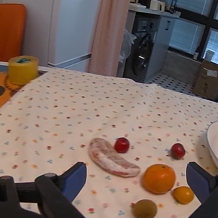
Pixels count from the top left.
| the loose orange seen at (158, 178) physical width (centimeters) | 4.5 |
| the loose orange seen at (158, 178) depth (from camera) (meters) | 0.256 |
